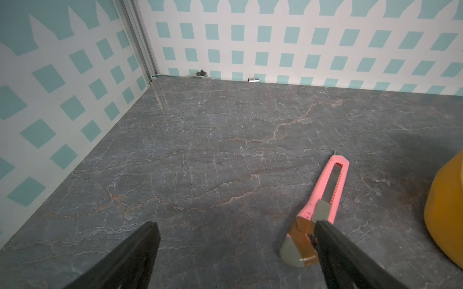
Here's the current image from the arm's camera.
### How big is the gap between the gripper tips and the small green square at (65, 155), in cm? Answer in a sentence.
The gap from the gripper tips to the small green square at (65, 155) is around 32.8 cm.

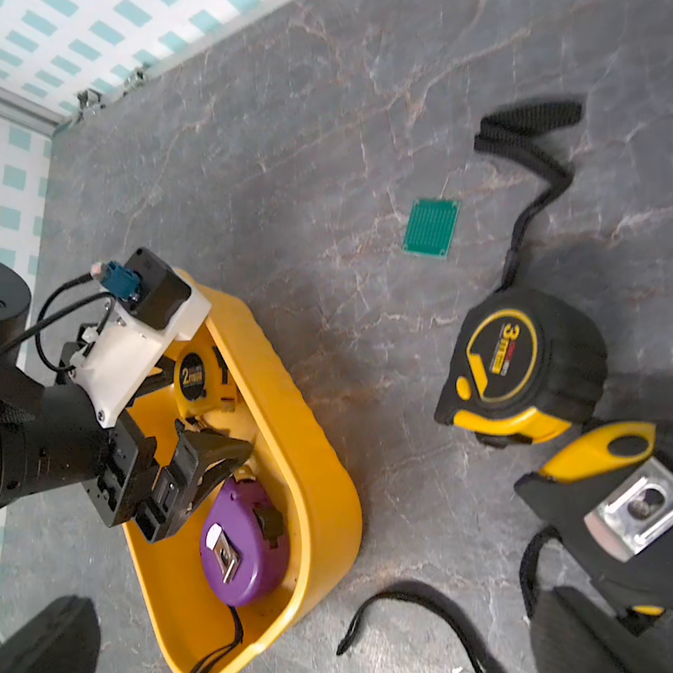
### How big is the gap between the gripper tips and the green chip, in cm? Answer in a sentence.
The gap from the gripper tips to the green chip is around 23.0 cm.

